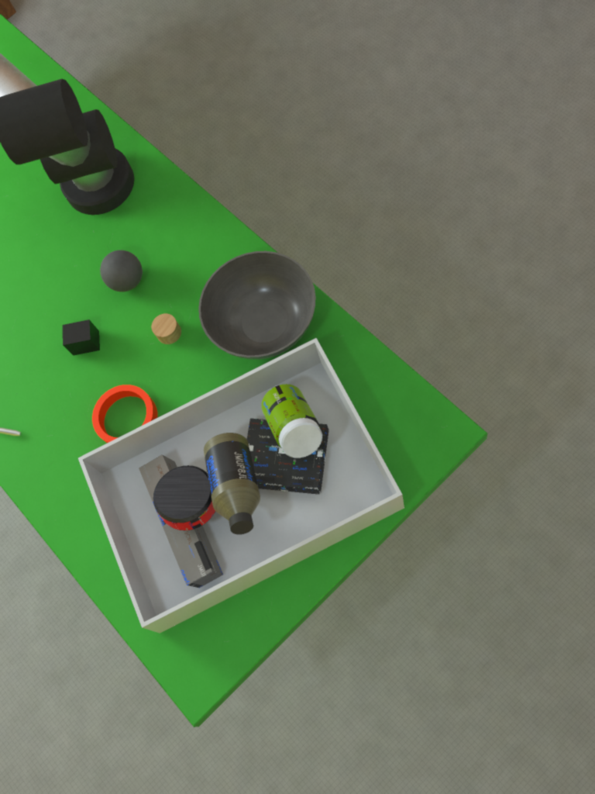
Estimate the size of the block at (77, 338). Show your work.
Real size ~ 5.6 cm
Edge pixels: (63, 341), (98, 334)
Size in the image = sqrt((98 - 63)**2 + (341 - 334)**2) = 36 px
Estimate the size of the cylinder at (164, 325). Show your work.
Real size ~ 4.6 cm
Edge pixels: (158, 316), (174, 341)
Size in the image = sqrt((174 - 158)**2 + (341 - 316)**2) = 30 px
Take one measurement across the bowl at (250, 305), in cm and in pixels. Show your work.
Real size ~ 17.5 cm
Edge pixels: (199, 305), (314, 305)
Size in the image = 314 - 199 = 115 px
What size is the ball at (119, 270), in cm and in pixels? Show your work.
Real size ~ 6.5 cm
Edge pixels: (100, 270), (142, 270)
Size in the image = 142 - 100 = 42 px
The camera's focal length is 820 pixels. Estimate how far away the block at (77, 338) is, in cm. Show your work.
Distance = focal length * real size / size in the image = 820 * 5.6 / 36 = 127.6 cm
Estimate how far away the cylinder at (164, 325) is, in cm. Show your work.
Distance = focal length * real size / size in the image = 820 * 4.6 / 30 = 125.7 cm
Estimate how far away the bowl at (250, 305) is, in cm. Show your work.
Distance = focal length * real size / size in the image = 820 * 17.5 / 115 = 124.8 cm
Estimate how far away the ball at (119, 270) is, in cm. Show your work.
Distance = focal length * real size / size in the image = 820 * 6.5 / 42 = 126.9 cm
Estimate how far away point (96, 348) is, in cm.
130.5
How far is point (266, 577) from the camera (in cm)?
113.0
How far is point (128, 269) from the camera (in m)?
1.292
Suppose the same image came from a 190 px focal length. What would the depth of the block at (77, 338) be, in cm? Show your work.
Distance = focal length * real size / size in the image = 190 * 5.6 / 36 = 29.6 cm
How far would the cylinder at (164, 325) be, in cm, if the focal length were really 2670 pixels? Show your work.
Distance = focal length * real size / size in the image = 2670 * 4.6 / 30 = 409.4 cm
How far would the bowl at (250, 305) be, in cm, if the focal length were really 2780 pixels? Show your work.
Distance = focal length * real size / size in the image = 2780 * 17.5 / 115 = 423.0 cm
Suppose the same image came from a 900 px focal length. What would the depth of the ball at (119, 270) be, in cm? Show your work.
Distance = focal length * real size / size in the image = 900 * 6.5 / 42 = 139.3 cm
